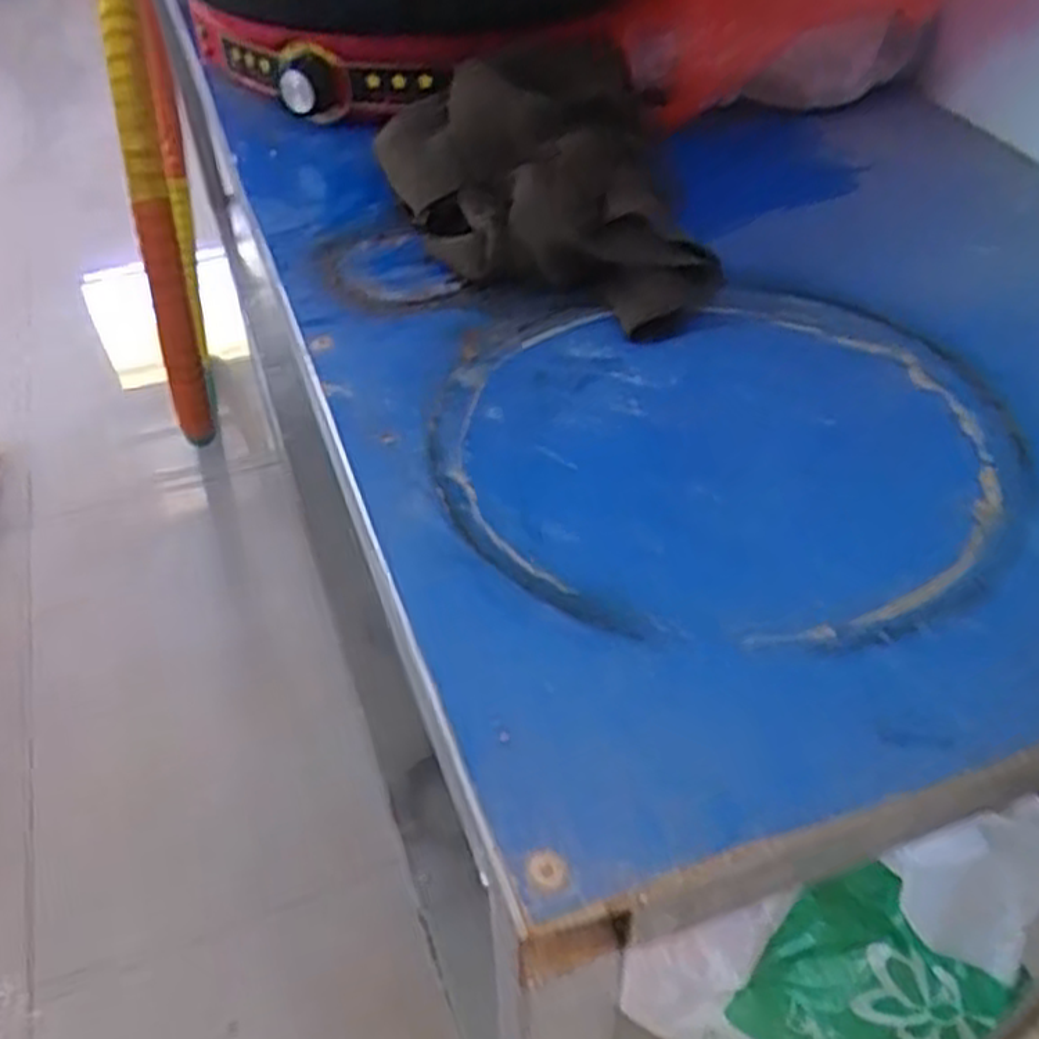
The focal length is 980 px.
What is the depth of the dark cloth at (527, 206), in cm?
46.8
